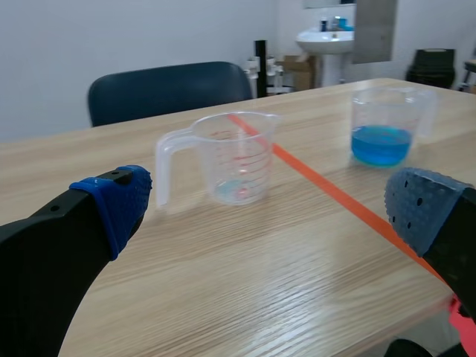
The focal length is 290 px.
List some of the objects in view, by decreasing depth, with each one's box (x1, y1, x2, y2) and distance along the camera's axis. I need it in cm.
cardboard box: [277, 56, 318, 91], 262.7 cm
black chair: [405, 48, 456, 89], 231.0 cm
white pedestal sink: [296, 29, 354, 87], 229.0 cm
dark blue chair: [89, 62, 252, 126], 73.6 cm
clear plastic measuring cup: [351, 86, 437, 167], 36.9 cm
orange tape strip: [229, 115, 444, 283], 29.8 cm
clear plastic measuring cup: [155, 112, 279, 206], 28.9 cm

